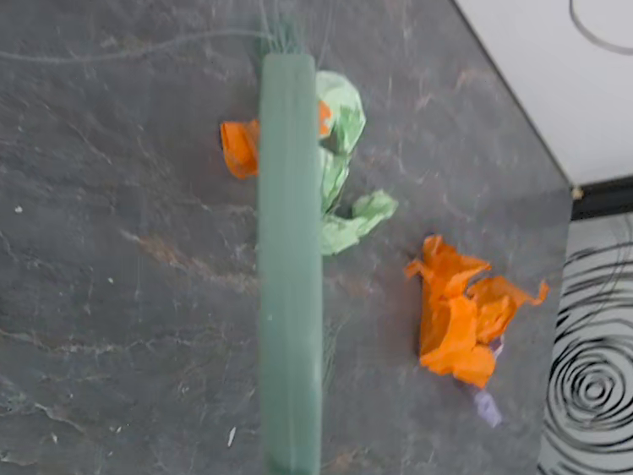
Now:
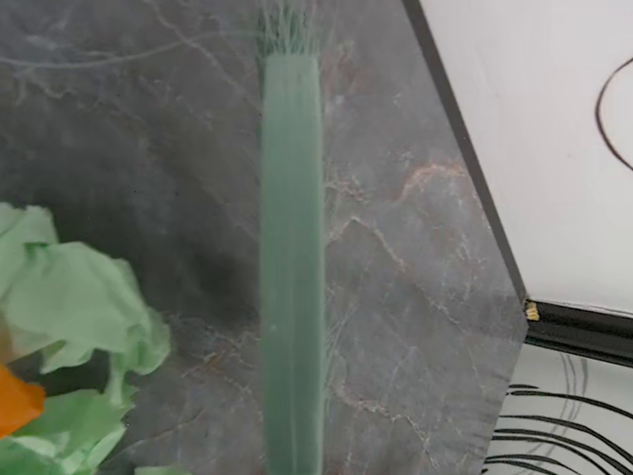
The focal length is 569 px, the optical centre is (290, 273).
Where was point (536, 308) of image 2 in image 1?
[579, 189]
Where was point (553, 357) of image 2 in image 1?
[602, 223]
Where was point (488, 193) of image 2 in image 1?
[517, 98]
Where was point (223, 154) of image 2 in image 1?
[361, 53]
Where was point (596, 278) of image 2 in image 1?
[613, 145]
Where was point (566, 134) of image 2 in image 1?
[557, 36]
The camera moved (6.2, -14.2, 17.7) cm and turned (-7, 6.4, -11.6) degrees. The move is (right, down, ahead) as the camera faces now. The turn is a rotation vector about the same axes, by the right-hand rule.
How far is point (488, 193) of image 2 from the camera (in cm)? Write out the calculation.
Same point in image 1: (517, 98)
Lens distortion: small, but non-square pixels can throw off triangulation
Depth by eye ≈ 40.8 cm
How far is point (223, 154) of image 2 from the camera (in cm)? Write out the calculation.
Same point in image 1: (361, 53)
Lens distortion: small, but non-square pixels can throw off triangulation
Depth by eye ≈ 19.9 cm
